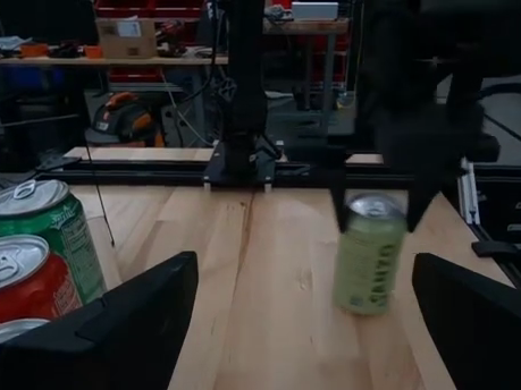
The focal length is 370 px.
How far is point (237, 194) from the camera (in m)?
0.639
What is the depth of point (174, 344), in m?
0.089
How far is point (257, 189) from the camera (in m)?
0.656
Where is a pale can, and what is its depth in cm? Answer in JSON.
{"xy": [370, 242], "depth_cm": 35.0}
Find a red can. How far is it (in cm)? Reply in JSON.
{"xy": [5, 282], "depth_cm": 19.7}
